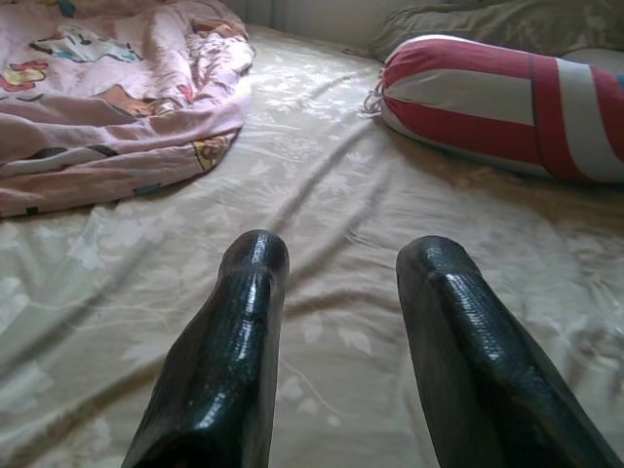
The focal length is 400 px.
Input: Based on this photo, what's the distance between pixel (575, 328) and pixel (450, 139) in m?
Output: I'd say 0.392 m.
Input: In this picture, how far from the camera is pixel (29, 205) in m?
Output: It's 0.402 m away.
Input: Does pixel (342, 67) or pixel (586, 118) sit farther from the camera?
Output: Pixel (342, 67) is further away.
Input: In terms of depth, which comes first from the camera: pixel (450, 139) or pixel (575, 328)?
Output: pixel (575, 328)
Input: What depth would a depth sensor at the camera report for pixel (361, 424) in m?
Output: That's 0.300 m.
